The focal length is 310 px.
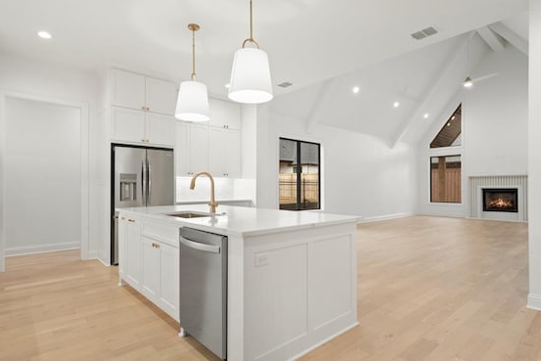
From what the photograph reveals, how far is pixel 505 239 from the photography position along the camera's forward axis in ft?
20.5

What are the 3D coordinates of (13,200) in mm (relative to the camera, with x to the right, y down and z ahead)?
(-4290, 327, 4956)

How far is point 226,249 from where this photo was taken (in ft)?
5.88

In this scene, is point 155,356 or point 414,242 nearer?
point 155,356

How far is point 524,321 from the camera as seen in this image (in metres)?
2.52

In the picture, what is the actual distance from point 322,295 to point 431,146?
1055cm

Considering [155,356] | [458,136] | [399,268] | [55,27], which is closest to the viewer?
[155,356]

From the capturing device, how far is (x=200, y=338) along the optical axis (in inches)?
78.3

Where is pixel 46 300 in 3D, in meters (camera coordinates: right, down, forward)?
(-2.21, 1.18, 2.92)

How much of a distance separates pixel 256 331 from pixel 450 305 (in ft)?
6.73

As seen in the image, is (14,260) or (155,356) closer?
(155,356)

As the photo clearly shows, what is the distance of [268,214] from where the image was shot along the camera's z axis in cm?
255

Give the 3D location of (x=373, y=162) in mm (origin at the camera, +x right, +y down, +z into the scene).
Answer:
(3138, -536, 9521)

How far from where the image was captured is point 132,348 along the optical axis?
6.80ft

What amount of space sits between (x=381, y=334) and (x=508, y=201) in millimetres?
9393

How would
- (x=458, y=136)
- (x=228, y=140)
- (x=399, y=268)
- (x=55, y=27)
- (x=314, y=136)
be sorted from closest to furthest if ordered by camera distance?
(x=55, y=27) → (x=399, y=268) → (x=228, y=140) → (x=314, y=136) → (x=458, y=136)

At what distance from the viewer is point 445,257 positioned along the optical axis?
4673mm

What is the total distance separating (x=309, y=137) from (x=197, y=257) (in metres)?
5.92

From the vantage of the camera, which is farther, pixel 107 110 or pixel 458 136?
pixel 458 136

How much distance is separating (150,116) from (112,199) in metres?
1.35

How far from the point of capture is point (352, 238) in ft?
7.91

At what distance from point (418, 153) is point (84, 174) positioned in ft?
34.7

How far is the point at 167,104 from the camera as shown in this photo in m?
4.86
